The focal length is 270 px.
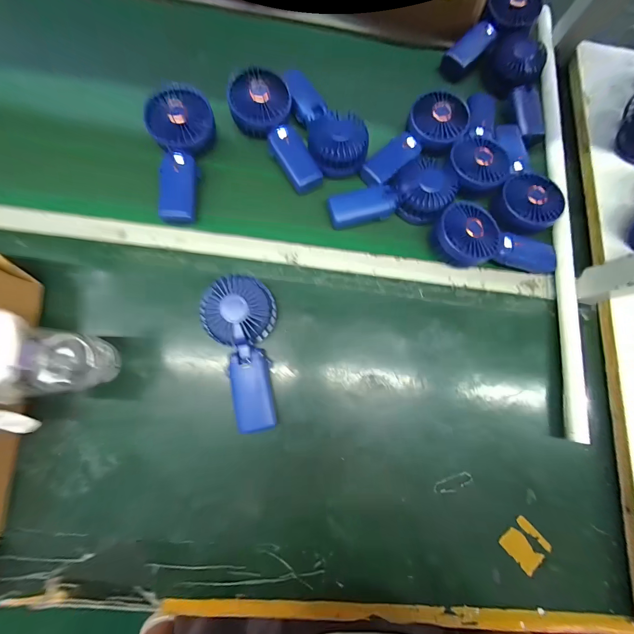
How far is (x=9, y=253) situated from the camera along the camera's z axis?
1.091ft

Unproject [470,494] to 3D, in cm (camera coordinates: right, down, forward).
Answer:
(19.1, 22.0, 33.9)

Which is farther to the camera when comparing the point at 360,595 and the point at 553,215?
the point at 553,215

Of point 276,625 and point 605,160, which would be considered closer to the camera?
point 276,625

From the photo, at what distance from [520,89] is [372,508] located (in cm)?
65.9

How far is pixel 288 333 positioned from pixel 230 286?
94mm

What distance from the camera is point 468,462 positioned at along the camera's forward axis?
0.345m

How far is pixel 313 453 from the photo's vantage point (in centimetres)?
34.0

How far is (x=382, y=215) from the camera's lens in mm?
386

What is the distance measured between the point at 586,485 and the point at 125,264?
659 mm

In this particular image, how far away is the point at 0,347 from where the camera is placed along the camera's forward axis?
0.211m

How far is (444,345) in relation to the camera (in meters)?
0.366

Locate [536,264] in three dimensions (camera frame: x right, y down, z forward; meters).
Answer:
(0.316, -0.075, 0.394)

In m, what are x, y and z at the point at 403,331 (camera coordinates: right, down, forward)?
(0.116, 0.019, 0.366)

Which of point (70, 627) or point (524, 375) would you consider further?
point (70, 627)

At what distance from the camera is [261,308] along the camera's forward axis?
320mm

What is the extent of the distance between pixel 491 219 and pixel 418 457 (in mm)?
329

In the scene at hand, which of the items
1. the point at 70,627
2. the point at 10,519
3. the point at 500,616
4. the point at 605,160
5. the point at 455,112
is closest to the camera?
the point at 10,519

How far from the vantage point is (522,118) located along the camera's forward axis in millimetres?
438

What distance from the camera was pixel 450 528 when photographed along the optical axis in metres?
0.332

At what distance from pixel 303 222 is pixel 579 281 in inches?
15.78

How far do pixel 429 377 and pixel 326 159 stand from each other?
0.328 metres

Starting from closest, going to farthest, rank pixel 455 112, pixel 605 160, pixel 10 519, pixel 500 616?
pixel 10 519 → pixel 500 616 → pixel 455 112 → pixel 605 160
